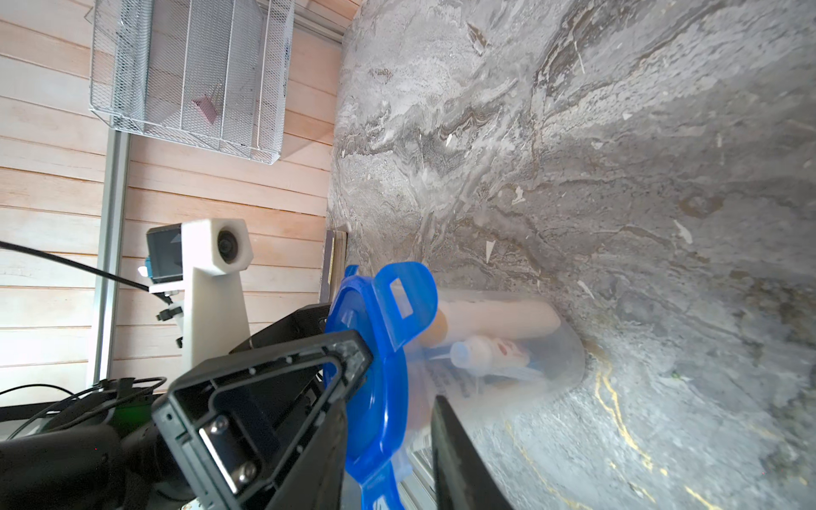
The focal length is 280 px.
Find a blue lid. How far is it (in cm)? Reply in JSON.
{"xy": [386, 305], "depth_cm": 11.7}
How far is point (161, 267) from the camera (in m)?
0.164
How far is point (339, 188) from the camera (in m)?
0.670
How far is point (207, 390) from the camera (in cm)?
12.1
